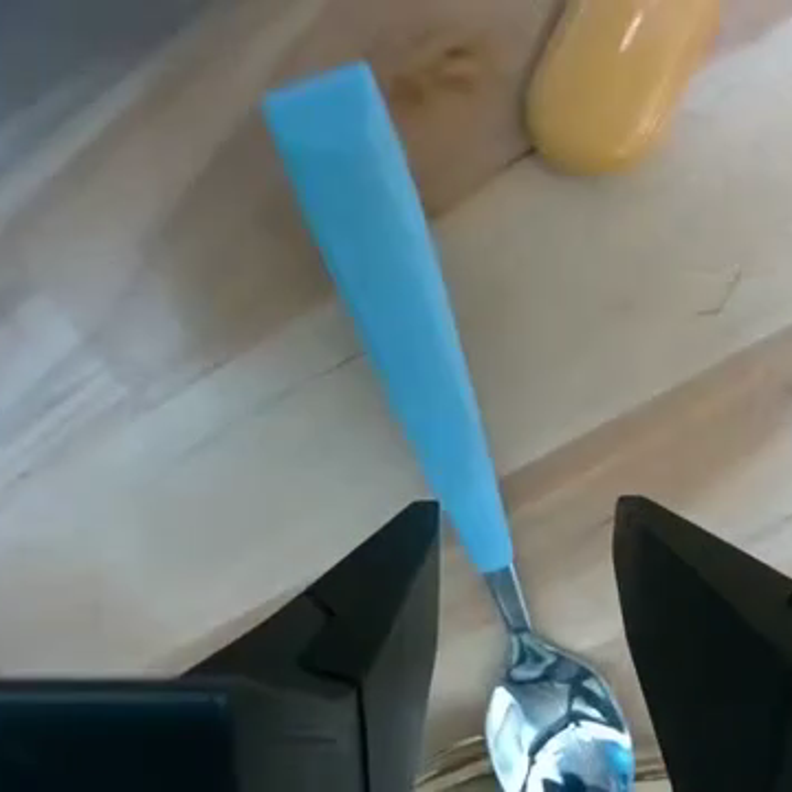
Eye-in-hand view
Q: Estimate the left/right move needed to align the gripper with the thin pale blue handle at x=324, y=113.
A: left: 0.028m
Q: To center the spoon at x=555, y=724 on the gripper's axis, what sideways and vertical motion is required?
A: right: 0.008m, down: 0.055m
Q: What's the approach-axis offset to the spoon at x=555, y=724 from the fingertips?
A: about 0.016m
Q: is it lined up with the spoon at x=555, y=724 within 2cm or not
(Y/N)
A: N
